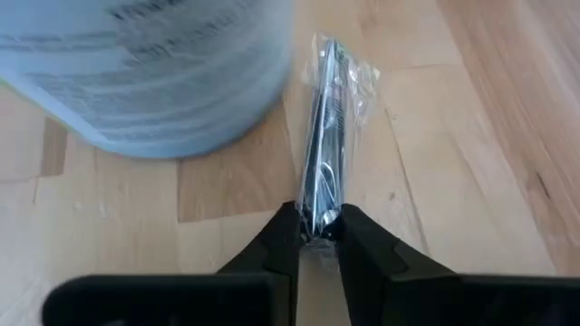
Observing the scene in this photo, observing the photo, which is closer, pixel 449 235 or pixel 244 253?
pixel 244 253

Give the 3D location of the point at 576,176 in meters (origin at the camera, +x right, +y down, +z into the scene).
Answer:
(0.096, 0.004, 0.097)

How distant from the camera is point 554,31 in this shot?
11.4cm

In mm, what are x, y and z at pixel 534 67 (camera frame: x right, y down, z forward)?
(92, -37, 110)

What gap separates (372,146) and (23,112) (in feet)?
0.394

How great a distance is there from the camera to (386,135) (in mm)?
94

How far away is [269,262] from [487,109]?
96 mm

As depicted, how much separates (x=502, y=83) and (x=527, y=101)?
0.011 metres

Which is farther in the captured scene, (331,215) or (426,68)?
(426,68)

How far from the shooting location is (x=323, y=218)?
84 mm

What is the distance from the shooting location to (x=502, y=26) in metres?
0.116

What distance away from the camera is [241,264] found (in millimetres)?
62

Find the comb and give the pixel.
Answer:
[323,136]

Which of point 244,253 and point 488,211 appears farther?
point 488,211

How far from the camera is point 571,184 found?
3.81 inches

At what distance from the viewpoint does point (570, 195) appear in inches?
3.78

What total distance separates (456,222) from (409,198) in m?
0.017

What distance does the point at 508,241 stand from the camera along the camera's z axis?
9.2cm
